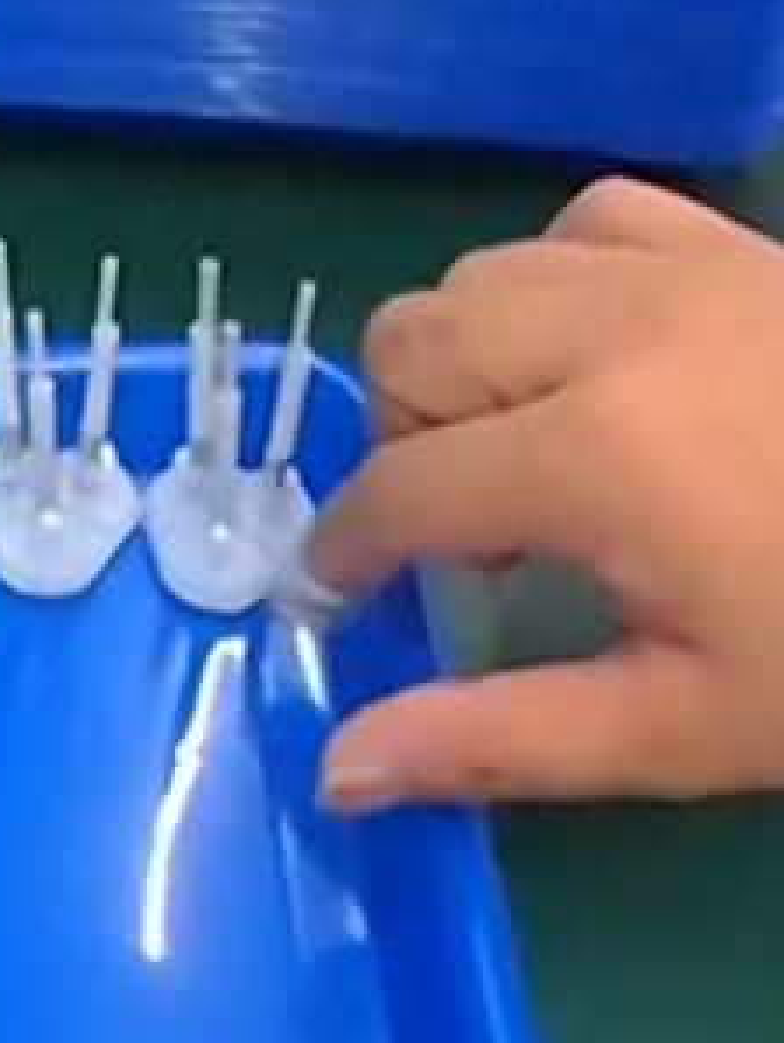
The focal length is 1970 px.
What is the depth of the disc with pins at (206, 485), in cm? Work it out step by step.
Endpoints: (305, 281), (224, 615)
Real size ≈ 7.1 cm
Size in pixels = sqrt((305 - 224)^2 + (615 - 281)^2) = 344 px
Distance from the camera = focal length * real size / size in pixels = 1970 * 7.1 / 344 = 40.7 cm
